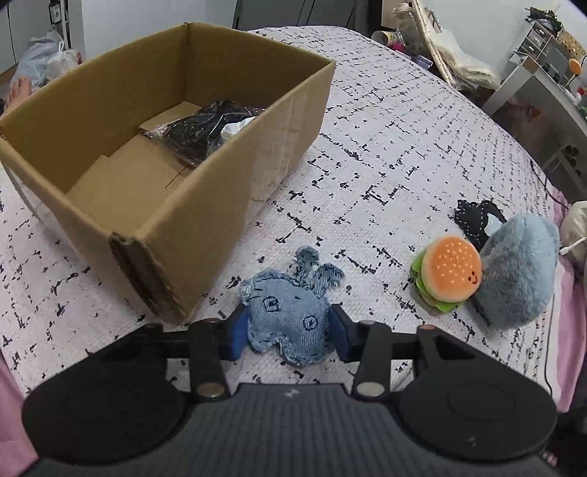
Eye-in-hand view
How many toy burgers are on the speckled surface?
There is one toy burger.
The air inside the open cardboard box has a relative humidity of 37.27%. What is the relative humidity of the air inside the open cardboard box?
37.27%
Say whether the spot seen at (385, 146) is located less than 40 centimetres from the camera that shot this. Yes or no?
yes
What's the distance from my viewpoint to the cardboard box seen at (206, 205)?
Somewhere near 9.8 centimetres.
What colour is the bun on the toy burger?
The bun is orange.
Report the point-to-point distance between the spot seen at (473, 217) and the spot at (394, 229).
Close to 8.9 centimetres.
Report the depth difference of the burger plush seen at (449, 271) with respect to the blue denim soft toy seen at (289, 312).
by 2.2 centimetres
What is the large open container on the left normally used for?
Storing or shipping things
